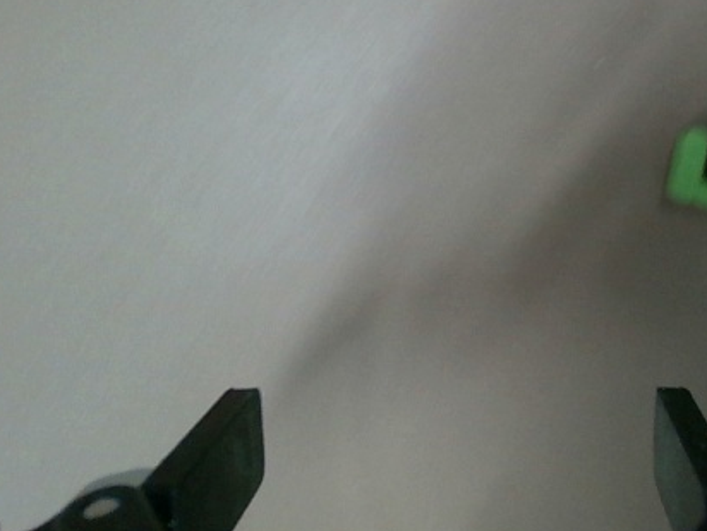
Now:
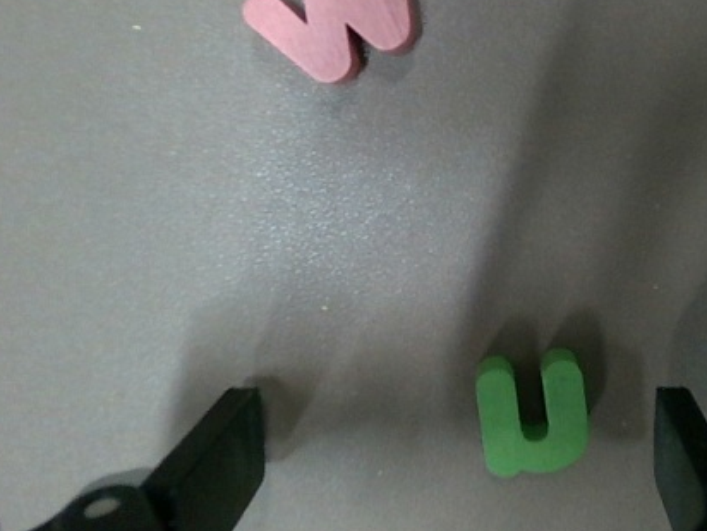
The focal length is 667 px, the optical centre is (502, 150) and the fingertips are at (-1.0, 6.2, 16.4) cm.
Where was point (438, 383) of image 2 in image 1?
[649, 135]
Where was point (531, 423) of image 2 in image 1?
out of view
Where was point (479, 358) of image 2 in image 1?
[683, 126]
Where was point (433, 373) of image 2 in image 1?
[651, 127]
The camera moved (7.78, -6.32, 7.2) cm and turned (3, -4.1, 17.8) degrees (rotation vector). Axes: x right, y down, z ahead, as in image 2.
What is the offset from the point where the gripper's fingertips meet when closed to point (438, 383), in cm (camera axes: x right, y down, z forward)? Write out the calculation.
In image 1: (649, 135)
Lens distortion: small
With the camera's turn undone = (649, 135) rotated by (-3, 4.1, -17.8) degrees = (692, 117)
Disparity in y = 117 - 383 = -266 px
Pixels from centre = 117 - 150 = -33 px
Depth = (focal length · move down - pixels from centre · move ahead) / disparity = (667 · (-6.32) - (-33) · 7.2) / (-266) = (-4215.44 - (-237.6)) / (-266) = -3977.84 / (-266) = 15.0 cm
Right of the camera = (x - centre x) · depth / focal length = (438 - 502) · 15.0 / 667 = -1.4 cm
Down from the camera = (y - centre y) · depth / focal length = (383 - 150) · 15.0 / 667 = 5.2 cm
Offset = (right, down, depth) - fingertips = (-1.4, 5.2, 15.0) - (-1.0, 6.2, 16.4) = (-0.4, -1.0, -1.4) cm
If I closed now, would that point be between the fingertips? maybe
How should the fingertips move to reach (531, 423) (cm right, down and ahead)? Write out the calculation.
In image 1: out of view, so can't triangulate
Depth ≈ 14.8 cm
Right of the camera = (x - centre x) · depth / focal length = (531 - 502) · 14.8 / 667 = 0.6 cm
Down from the camera = (y - centre y) · depth / focal length = (423 - 150) · 14.8 / 667 = 6.1 cm
Offset = (right, down, depth) - fingertips = (0.6, 6.1, 14.8) - (-1.0, 6.2, 16.4) = (1.6, -0.1, -1.6) cm
If I closed now, would that point be between the fingertips? yes
